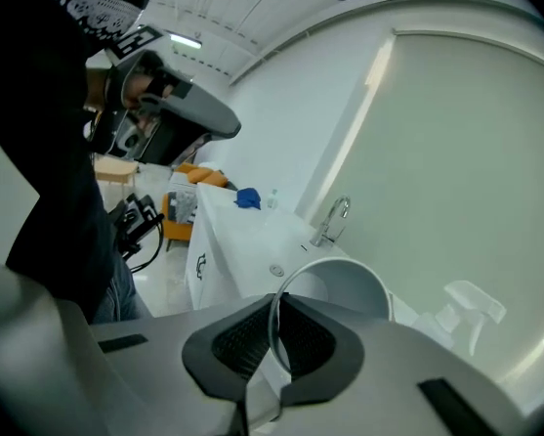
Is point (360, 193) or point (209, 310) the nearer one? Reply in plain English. Point (209, 310) is closest.
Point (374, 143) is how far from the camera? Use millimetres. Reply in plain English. 672 millimetres.
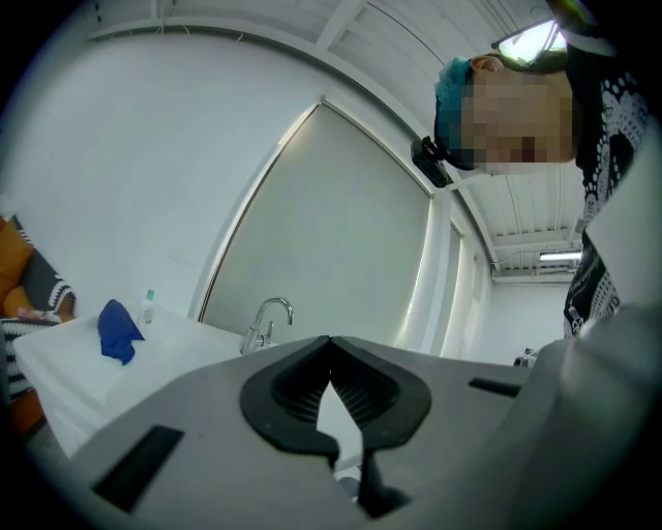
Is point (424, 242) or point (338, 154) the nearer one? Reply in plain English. Point (338, 154) is closest.
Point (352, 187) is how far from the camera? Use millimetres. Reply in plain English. 1082 millimetres.
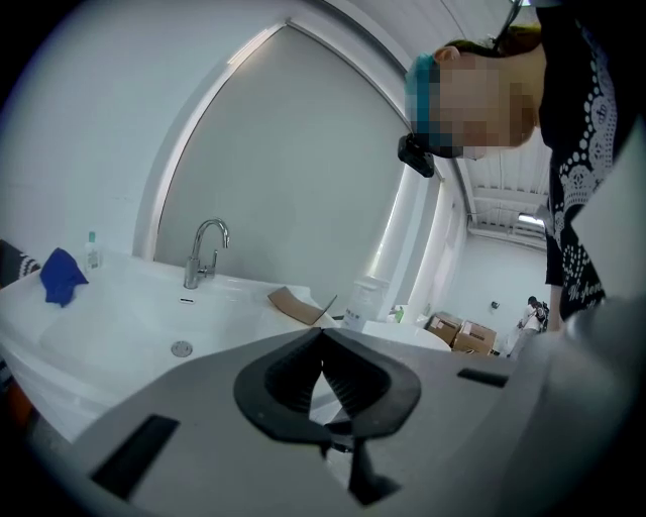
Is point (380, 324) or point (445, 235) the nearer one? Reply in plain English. Point (380, 324) is closest.
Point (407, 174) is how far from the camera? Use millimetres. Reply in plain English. 1343 millimetres.
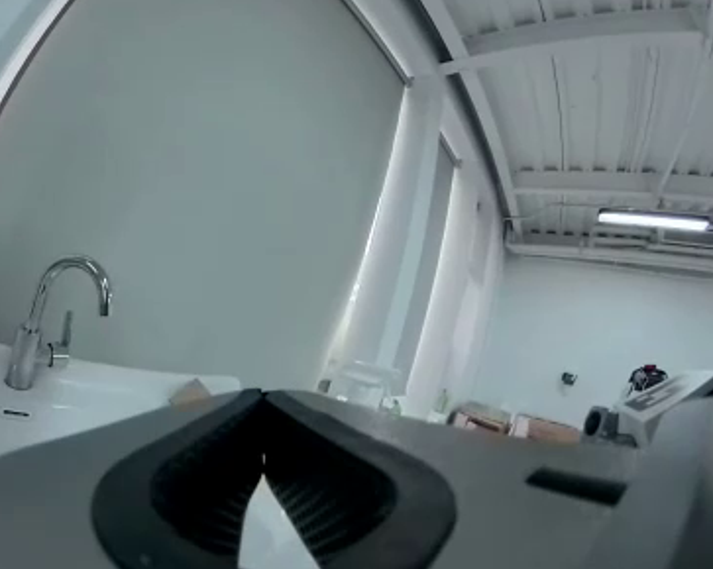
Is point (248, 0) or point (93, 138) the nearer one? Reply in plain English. Point (93, 138) is closest.
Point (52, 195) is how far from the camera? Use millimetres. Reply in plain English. 407 millimetres.
